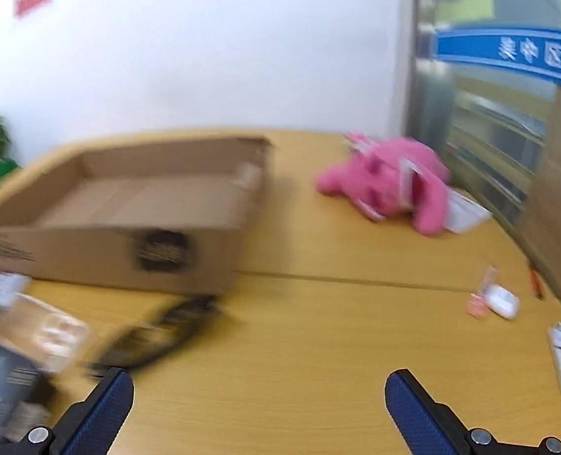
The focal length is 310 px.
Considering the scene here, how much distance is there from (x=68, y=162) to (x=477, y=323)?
0.775m

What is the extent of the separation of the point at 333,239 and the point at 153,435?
328mm

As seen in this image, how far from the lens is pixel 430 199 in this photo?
0.459 meters

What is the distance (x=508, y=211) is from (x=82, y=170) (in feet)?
3.080

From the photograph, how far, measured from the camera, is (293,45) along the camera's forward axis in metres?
0.867

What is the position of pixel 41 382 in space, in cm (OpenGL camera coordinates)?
(-20.0, -11.9, -16.8)

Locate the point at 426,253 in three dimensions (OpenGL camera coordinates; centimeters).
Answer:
(21.1, -3.1, -40.2)

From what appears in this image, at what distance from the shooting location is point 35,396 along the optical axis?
0.509ft

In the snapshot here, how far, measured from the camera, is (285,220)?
46.1 cm

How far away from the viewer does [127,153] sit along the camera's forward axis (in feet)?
1.894

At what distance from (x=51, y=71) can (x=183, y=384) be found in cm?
132.9

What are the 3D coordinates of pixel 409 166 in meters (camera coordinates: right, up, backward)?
(0.207, 0.105, -0.453)

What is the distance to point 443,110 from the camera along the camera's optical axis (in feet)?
2.572

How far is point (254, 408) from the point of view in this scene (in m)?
0.203

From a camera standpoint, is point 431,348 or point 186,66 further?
point 186,66

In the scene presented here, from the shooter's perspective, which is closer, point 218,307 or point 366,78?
point 218,307

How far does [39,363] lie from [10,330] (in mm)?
82

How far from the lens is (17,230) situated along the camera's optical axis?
0.913 ft

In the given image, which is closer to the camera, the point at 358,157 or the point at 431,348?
the point at 431,348

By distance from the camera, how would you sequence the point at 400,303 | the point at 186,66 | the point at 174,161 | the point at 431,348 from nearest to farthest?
the point at 431,348
the point at 400,303
the point at 174,161
the point at 186,66

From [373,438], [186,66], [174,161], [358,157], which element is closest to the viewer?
[373,438]

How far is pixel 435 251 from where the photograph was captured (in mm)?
408

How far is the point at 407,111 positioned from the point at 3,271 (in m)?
1.150
